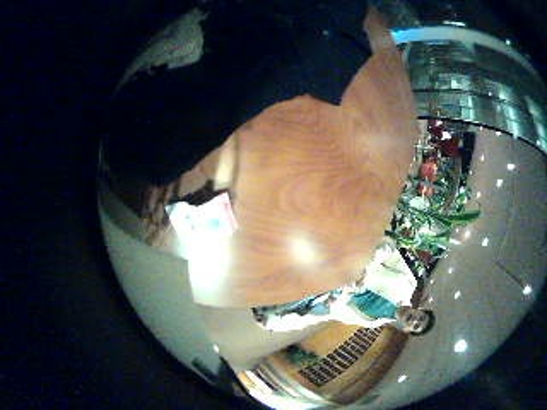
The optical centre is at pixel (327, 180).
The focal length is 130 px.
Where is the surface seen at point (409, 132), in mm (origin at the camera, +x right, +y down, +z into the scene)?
(242, -143, 329)

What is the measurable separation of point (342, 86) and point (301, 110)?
62 millimetres

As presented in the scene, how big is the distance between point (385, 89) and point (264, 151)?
23.5cm

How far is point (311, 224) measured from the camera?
14.6 centimetres

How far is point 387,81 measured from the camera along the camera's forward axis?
192 millimetres

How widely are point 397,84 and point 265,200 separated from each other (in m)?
0.338

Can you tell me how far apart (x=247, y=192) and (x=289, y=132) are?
0.198 feet

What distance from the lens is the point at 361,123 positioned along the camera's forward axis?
16.5 cm

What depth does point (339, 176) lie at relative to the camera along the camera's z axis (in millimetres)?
159

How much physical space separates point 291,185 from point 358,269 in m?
0.330

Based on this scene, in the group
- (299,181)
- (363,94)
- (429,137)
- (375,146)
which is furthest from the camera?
(429,137)

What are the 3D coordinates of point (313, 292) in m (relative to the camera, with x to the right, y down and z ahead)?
(-0.028, 0.213, 0.193)

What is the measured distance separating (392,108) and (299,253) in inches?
11.82

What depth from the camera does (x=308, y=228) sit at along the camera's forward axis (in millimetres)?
144

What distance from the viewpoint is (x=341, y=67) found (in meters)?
0.116

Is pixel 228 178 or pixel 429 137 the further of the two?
pixel 429 137

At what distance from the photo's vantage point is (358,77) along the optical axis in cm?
14.0

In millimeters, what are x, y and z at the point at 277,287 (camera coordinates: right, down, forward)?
(-67, 143, 131)

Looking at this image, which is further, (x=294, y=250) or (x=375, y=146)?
(x=375, y=146)

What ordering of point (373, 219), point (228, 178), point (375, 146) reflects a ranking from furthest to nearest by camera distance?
point (373, 219) > point (375, 146) > point (228, 178)

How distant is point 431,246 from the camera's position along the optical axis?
2300mm

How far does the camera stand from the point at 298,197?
0.409ft

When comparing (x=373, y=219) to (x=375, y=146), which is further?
(x=373, y=219)
